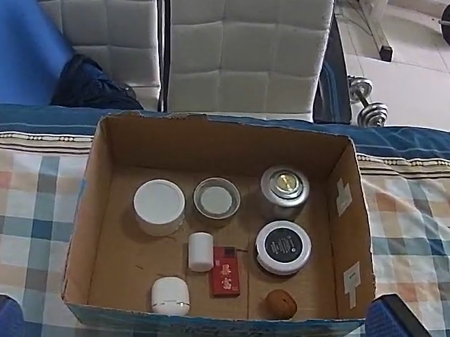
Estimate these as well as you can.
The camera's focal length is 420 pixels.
Can you estimate how wide the metal canister actually is (mm)? -> 65
How far is the metal canister from me, looking through this camera (mm)? -> 541
